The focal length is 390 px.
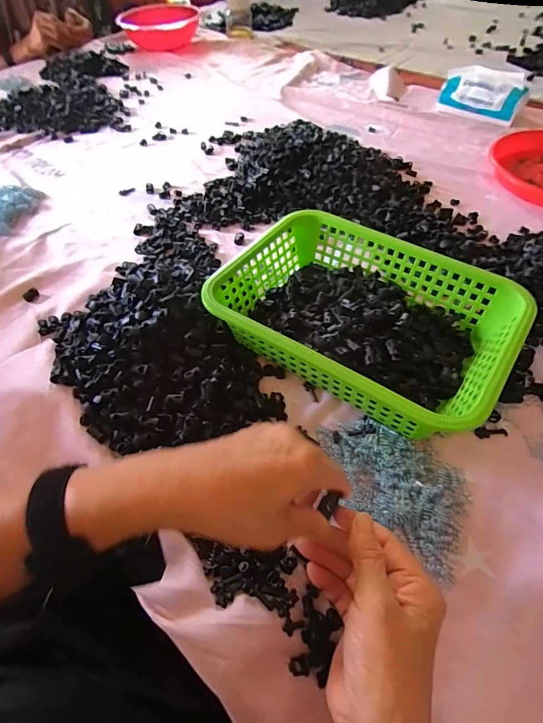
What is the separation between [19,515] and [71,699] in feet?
0.560

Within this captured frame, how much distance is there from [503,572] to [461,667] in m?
0.081

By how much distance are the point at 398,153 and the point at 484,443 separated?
0.606 meters

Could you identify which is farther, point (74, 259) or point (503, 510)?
point (74, 259)

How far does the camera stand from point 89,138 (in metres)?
0.807

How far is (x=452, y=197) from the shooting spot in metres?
0.676

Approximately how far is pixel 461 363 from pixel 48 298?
1.728ft

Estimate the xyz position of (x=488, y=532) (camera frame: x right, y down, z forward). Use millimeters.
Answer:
(188, 149, 346)

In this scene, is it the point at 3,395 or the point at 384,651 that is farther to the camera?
the point at 3,395

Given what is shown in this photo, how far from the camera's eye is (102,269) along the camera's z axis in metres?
0.547

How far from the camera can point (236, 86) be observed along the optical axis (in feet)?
3.204

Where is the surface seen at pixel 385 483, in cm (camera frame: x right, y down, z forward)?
(10.2, 11.1, 35.9)

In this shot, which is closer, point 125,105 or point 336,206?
point 336,206

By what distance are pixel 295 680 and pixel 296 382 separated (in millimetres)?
263

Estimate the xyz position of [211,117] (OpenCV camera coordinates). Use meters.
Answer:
(-0.133, -0.533, 0.861)

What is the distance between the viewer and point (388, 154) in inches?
29.97

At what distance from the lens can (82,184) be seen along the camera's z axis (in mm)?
709

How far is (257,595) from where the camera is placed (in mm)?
298

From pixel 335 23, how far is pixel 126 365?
145.4 centimetres

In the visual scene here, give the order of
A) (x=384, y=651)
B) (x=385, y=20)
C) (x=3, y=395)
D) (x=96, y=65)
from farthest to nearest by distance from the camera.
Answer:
(x=385, y=20)
(x=96, y=65)
(x=3, y=395)
(x=384, y=651)

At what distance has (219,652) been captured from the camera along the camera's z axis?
11.01 inches

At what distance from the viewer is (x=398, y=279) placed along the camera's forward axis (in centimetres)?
48.9

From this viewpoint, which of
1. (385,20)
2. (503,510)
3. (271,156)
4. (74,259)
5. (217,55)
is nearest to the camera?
(503,510)
